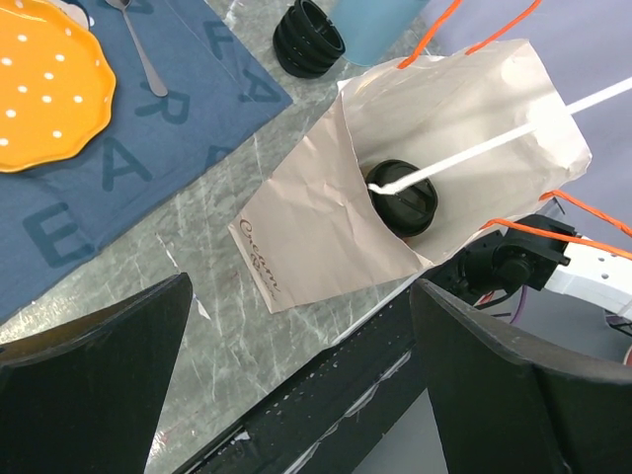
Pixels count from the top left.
Question: Is the spoon @ (156,86) inside 600 millimeters of the manipulator's finger tips?
Answer: Yep.

Question: sideways offset the bag @ (314,242) vs gripper
Answer: 4 millimeters right.

Question: Give the distance from the end effector fingertips to the black lid @ (407,212).
Answer: 283 millimeters.

Question: The bag @ (314,242): still ahead of the fingertips after they advance 200 millimeters in the direction they face?
Answer: Nope.

